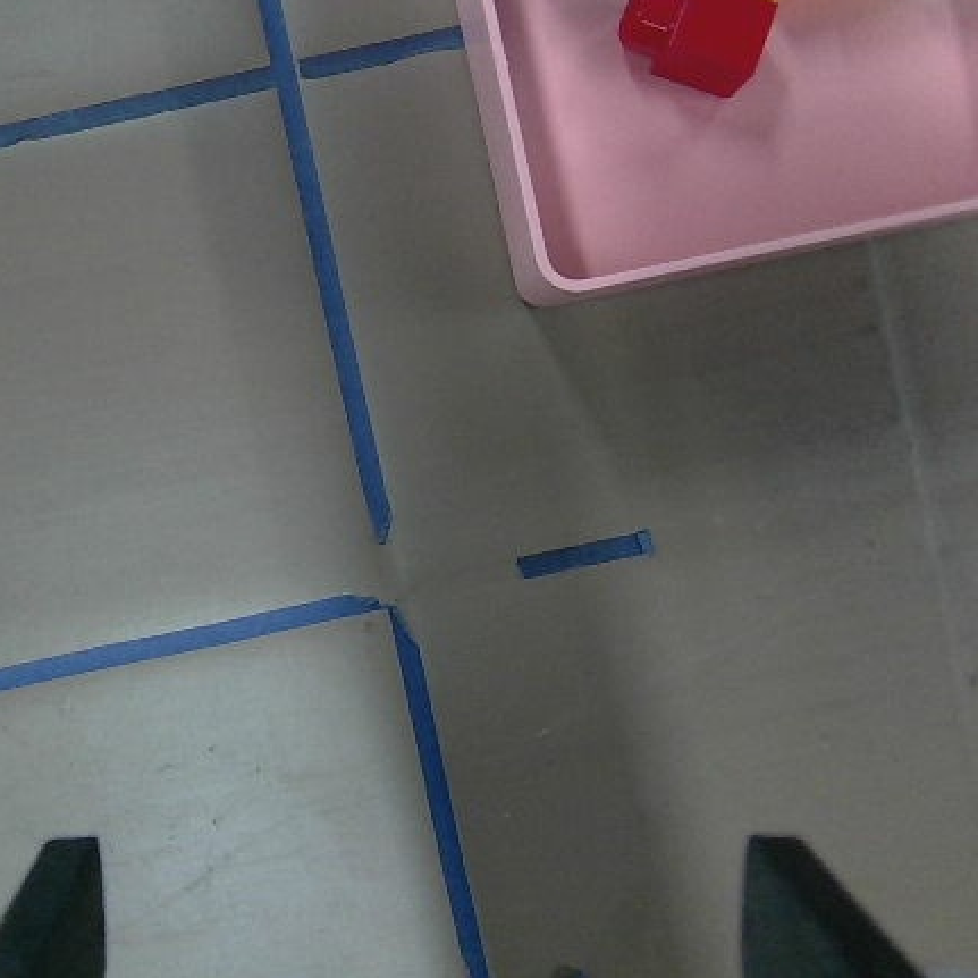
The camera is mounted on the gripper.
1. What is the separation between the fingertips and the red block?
15.5 inches
